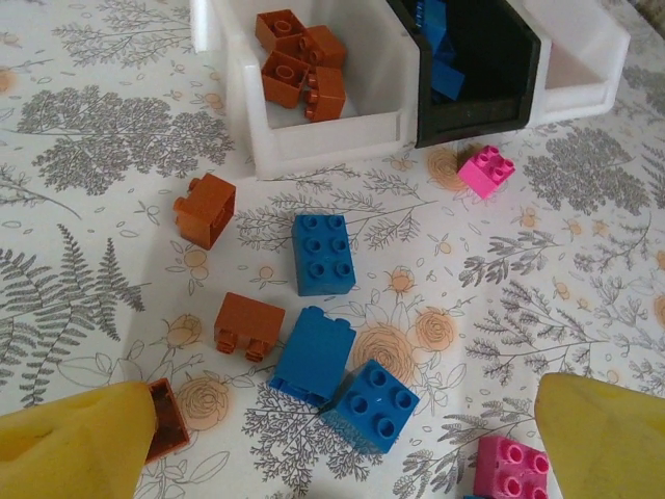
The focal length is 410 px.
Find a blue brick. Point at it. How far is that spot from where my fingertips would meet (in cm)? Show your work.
Where the fingertips would meet: at (343, 398), depth ~ 9.4 cm
Blue brick: at (310, 366), depth ~ 20.1 cm
Forward = object depth - fingertip depth = 20.1 - 9.4 = 10.7 cm
Right of the fingertips ~ -1.5 cm
Down from the fingertips ~ 2.3 cm
Distance = sqrt(forward**2 + right**2 + down**2) = sqrt(10.7**2 + (-1.5)**2 + 2.3**2) = 11.0 cm
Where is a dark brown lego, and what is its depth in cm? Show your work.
Pixel: (247, 324)
Edges: (216, 319), (277, 338)
Apparent span = sqrt((277 - 216)**2 + (338 - 319)**2) = 64 px
True span ~ 3.2 cm
Distance from the camera = focal length * true span / apparent span = 410 * 3.2 / 64 = 20.5 cm
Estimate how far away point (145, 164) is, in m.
0.26
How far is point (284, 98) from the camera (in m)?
0.30
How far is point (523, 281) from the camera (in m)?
0.30
